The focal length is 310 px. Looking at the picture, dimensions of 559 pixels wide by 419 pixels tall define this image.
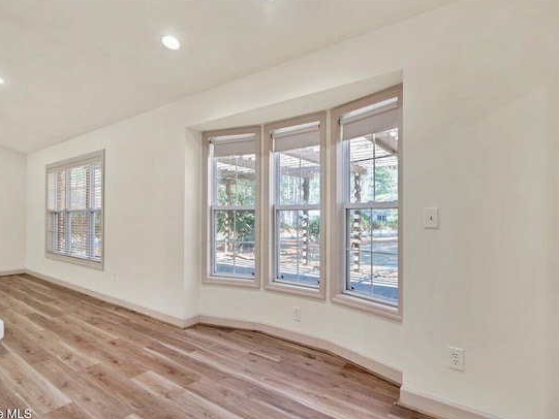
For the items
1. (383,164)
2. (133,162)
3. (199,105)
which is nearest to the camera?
(383,164)

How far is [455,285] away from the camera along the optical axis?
1892 millimetres

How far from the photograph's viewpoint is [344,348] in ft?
8.66

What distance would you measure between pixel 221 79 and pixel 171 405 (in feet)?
8.85

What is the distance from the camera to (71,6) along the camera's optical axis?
2265 millimetres

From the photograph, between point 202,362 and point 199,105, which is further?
point 199,105

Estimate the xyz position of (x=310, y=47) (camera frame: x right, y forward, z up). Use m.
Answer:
(0.23, 2.44, 1.25)

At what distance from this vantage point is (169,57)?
106 inches

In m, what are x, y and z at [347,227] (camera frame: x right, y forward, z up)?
(0.60, 2.79, -0.16)

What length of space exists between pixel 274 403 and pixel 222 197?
2165 mm

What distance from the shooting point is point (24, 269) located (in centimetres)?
637

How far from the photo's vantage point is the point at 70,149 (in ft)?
16.7

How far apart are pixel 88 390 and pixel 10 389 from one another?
0.55 metres

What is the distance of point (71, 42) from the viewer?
2681mm

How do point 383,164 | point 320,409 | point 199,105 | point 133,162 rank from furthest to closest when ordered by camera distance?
point 133,162 > point 199,105 > point 383,164 > point 320,409

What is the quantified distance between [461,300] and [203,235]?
256 centimetres

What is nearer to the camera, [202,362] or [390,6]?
[390,6]

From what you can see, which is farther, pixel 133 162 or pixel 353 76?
pixel 133 162

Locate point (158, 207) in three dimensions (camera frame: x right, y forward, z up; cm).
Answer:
(-143, 363, 2)

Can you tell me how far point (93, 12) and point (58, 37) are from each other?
626 millimetres

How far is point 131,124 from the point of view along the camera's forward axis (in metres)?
4.03

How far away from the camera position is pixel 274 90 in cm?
271

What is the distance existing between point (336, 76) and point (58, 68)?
2.82 meters
